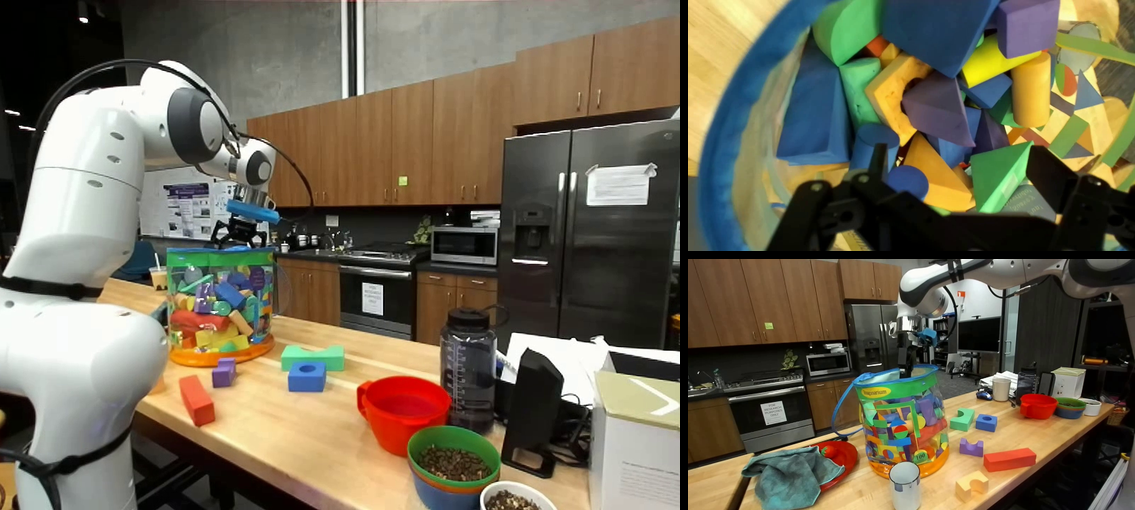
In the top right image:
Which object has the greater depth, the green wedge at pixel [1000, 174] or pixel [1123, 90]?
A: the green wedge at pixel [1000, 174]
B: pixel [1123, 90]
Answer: A
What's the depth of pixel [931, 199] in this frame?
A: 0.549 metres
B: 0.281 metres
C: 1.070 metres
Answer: B
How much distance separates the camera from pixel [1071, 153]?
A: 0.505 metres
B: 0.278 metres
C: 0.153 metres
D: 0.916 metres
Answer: B
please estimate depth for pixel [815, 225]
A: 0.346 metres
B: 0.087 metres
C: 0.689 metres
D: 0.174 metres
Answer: B
